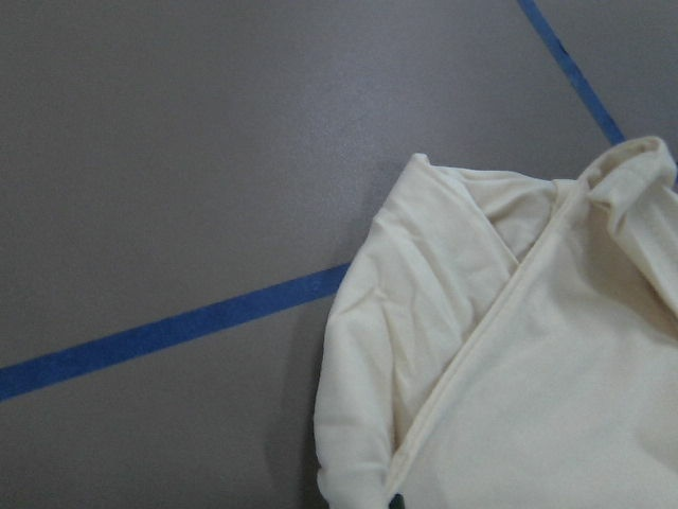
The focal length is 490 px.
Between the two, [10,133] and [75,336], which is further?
[10,133]

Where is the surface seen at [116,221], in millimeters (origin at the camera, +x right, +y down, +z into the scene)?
(-81, -13, 178)

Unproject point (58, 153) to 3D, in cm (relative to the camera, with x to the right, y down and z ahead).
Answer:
(-10.5, -3.9, 18.4)

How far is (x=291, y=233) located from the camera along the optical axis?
0.617 ft

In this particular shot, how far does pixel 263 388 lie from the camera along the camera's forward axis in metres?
0.17

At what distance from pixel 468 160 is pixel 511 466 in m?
0.12

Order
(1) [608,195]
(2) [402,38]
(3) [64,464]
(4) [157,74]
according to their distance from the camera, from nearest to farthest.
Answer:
(3) [64,464] → (1) [608,195] → (4) [157,74] → (2) [402,38]

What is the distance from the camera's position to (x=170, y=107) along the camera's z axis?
200mm

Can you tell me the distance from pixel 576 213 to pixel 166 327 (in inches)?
6.27

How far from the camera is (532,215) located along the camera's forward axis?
197 mm

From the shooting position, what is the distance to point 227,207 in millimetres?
187

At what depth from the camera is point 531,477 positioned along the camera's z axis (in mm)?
161

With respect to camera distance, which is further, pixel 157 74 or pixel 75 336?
pixel 157 74

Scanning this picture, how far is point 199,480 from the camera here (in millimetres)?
152

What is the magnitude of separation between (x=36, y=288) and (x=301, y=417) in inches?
3.87

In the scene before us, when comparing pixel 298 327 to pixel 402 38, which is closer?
pixel 298 327

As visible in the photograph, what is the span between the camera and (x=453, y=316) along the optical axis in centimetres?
17.4

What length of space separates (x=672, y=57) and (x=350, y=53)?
0.18 metres

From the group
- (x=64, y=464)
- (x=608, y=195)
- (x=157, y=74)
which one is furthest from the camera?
(x=157, y=74)

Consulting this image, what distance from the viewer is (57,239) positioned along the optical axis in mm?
172

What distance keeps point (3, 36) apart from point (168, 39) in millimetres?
65

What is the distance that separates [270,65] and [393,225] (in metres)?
0.09

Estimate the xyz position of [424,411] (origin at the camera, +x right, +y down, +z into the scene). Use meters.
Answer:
(0.027, 0.049, 0.156)
